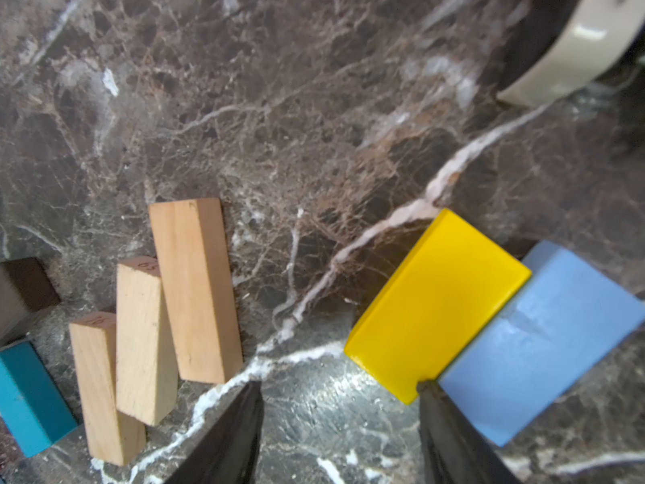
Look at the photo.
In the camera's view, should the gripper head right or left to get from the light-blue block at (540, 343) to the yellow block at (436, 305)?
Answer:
left
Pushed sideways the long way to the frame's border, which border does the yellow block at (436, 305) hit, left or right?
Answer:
left
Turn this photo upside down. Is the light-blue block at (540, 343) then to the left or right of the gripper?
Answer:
left
